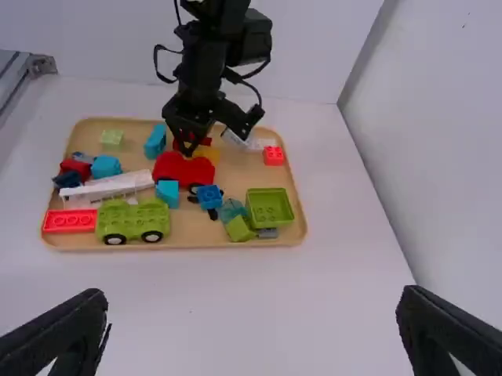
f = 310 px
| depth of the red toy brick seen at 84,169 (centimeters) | 45 |
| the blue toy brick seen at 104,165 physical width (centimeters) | 4 |
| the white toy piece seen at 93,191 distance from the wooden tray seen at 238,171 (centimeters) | 23 |
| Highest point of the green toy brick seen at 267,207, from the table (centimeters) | 5 |
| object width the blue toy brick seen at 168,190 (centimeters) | 3 |
